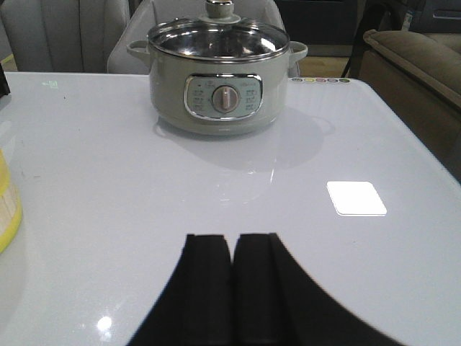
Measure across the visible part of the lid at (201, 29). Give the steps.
Actual size ≈ 23.1 cm
Endpoints: (152, 27), (285, 33)
Apparent size = √((285 − 152)² + (33 − 27)²) = 133 px
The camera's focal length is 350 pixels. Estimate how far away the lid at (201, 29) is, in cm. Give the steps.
Depth = focal length × actual size ÷ apparent size = 350 × 23.1 ÷ 133 = 60.8 cm
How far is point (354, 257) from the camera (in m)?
0.40
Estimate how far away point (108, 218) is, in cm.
44.0
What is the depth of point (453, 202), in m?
0.49
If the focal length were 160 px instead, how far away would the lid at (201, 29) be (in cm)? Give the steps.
Depth = focal length × actual size ÷ apparent size = 160 × 23.1 ÷ 133 = 27.8 cm
